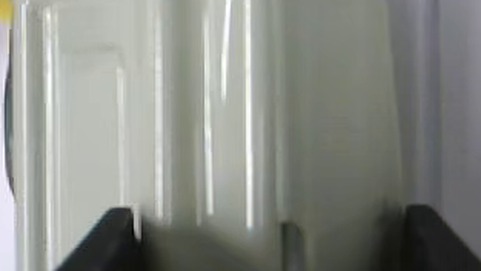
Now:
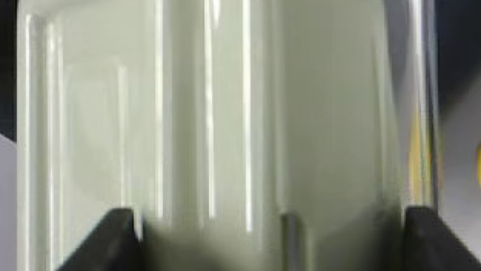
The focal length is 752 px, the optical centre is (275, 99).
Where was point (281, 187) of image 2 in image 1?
moved
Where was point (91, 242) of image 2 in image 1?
on the gripper
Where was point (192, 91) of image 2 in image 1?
moved
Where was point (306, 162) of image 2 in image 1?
moved
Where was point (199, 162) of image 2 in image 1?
moved
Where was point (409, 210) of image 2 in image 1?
on the gripper
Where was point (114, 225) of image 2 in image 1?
on the gripper
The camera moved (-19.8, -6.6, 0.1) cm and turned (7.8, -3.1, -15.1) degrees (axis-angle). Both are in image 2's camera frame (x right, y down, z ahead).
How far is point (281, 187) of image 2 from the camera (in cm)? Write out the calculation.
In image 1: it moved, so can't triangulate
Depth by eye ≈ 9.3 cm
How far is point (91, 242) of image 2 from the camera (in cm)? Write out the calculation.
In image 1: it moves with the camera, so can't triangulate
Depth by eye ≈ 10.2 cm
